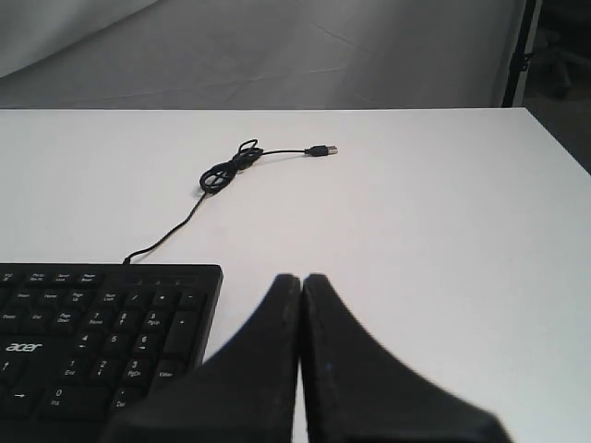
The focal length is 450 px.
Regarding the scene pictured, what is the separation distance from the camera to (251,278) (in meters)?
0.375

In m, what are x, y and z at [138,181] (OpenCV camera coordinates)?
(-0.173, -0.025, 0.507)

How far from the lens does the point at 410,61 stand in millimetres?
1068

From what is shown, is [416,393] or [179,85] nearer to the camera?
[416,393]

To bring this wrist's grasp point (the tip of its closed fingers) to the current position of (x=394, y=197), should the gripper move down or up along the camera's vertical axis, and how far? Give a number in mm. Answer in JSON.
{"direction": "up", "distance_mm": 41}

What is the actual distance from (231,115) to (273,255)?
32.1 centimetres

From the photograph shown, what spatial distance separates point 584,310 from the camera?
34.3 cm

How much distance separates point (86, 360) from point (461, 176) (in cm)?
40.6

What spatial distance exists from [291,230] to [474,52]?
86.2cm

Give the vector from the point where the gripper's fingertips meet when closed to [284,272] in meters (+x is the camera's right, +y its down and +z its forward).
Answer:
(-0.010, 0.024, 0.258)

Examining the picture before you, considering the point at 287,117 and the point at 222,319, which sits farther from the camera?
the point at 287,117

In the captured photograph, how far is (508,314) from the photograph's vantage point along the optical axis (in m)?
0.341

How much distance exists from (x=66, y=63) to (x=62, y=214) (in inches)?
29.13

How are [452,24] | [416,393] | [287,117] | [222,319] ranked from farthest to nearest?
[452,24]
[287,117]
[222,319]
[416,393]

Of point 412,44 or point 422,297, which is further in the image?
point 412,44

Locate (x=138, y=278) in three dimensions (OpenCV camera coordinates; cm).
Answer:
(-11.5, 5.5, 33.7)

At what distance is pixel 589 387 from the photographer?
0.289 meters

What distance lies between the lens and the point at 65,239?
42.1 centimetres

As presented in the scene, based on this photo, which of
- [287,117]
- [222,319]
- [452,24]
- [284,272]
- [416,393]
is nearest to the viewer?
[416,393]

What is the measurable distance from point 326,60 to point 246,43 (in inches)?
7.32

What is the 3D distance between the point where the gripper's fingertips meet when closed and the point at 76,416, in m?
0.192

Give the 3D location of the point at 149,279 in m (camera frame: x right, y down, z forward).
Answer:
(-0.107, 0.056, 0.336)

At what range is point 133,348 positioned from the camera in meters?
0.283

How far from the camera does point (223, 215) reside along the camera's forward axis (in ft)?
1.476

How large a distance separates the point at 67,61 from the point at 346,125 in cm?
75.4

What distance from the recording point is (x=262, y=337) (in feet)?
0.273

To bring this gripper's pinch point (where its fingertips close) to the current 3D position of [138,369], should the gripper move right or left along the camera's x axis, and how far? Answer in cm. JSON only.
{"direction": "left", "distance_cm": 9.3}
